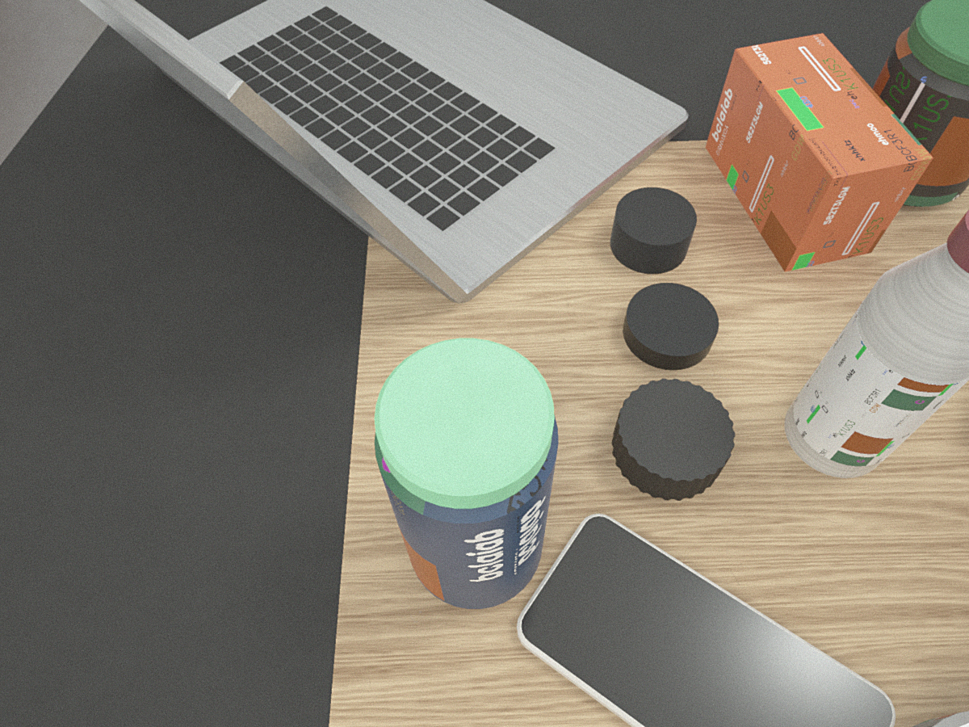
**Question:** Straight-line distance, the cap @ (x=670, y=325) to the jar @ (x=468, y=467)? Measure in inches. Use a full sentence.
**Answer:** The segment joining the cap @ (x=670, y=325) and the jar @ (x=468, y=467) has a length of 8.9 inches.

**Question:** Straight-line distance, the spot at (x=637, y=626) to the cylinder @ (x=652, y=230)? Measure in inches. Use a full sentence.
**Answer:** The segment joining the spot at (x=637, y=626) and the cylinder @ (x=652, y=230) has a length of 9.3 inches.

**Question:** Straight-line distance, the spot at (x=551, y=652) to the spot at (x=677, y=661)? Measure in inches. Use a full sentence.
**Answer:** The segment joining the spot at (x=551, y=652) and the spot at (x=677, y=661) has a length of 2.3 inches.

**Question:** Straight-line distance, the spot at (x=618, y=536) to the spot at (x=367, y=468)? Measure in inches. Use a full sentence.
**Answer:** The segment joining the spot at (x=618, y=536) and the spot at (x=367, y=468) has a length of 5.5 inches.

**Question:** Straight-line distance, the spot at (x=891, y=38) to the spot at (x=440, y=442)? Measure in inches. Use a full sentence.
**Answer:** The segment joining the spot at (x=891, y=38) and the spot at (x=440, y=442) has a length of 23.0 inches.

